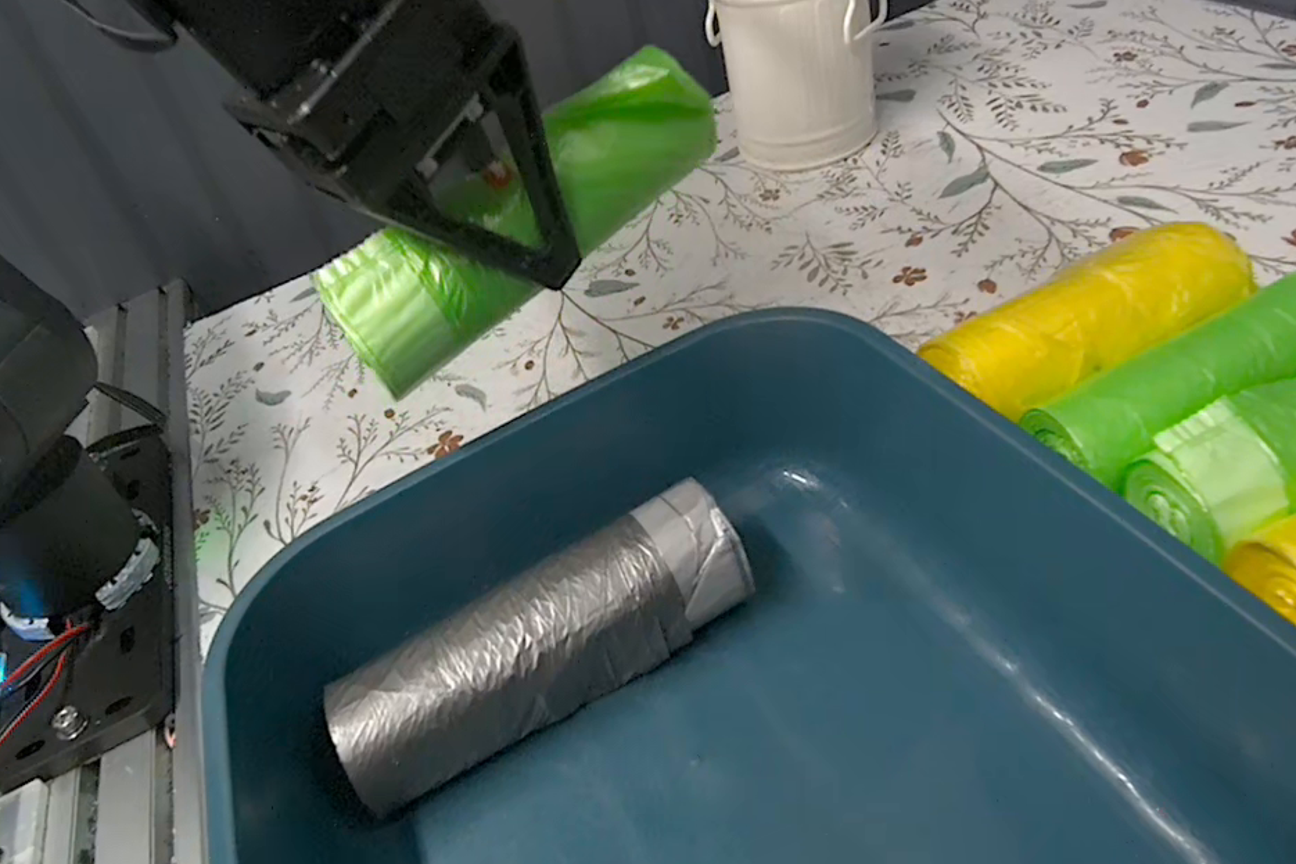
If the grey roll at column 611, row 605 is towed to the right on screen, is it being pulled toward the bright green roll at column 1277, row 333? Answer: yes
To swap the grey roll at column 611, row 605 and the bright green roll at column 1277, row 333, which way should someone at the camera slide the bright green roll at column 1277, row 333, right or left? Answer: left
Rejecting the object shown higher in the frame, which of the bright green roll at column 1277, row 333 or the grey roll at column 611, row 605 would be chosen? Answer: the grey roll
